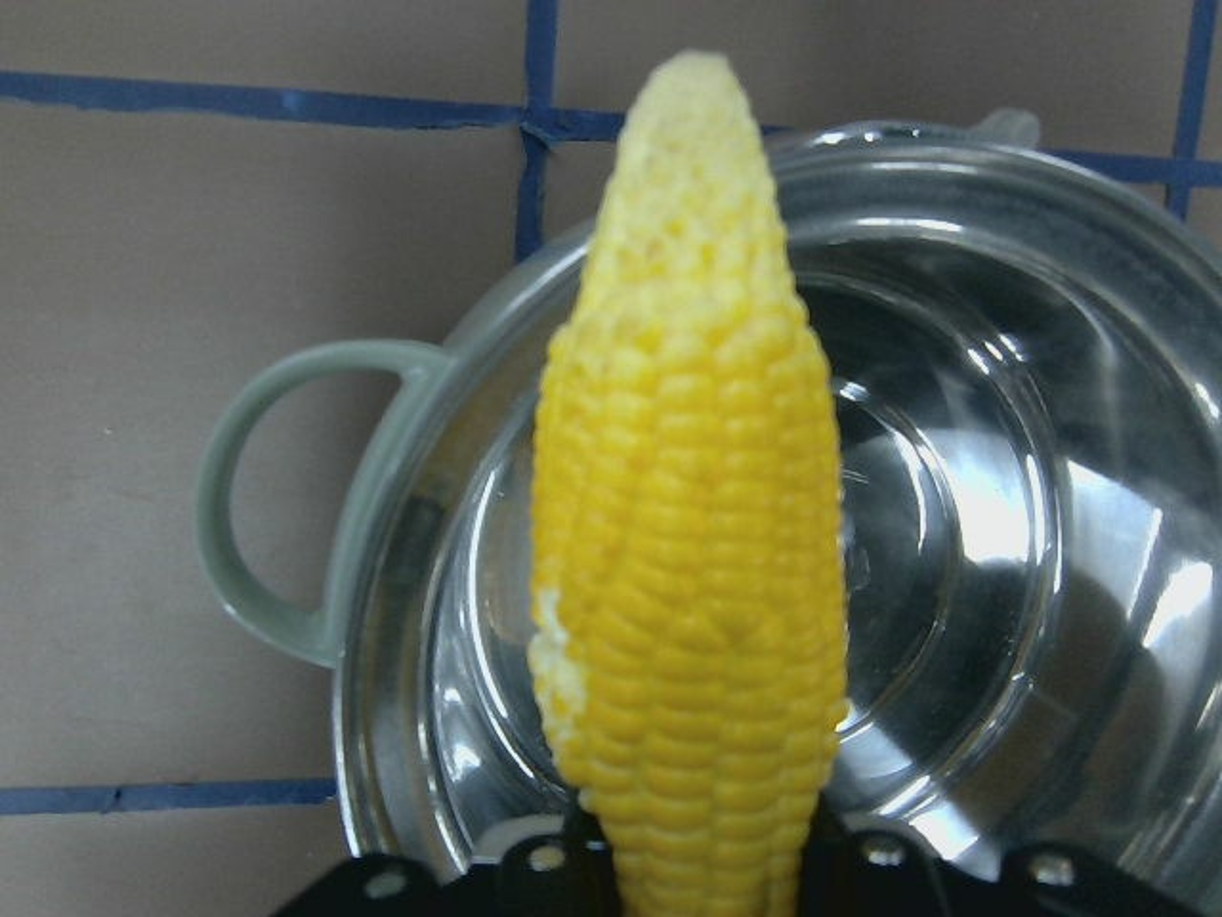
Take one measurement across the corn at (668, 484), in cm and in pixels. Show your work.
Real size ~ 4.1 cm
Edge pixels: (533, 484), (837, 484)
Apparent size = 837 - 533 = 304 px
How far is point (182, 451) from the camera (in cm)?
29.0
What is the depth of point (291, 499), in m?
0.298
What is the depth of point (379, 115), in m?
0.280
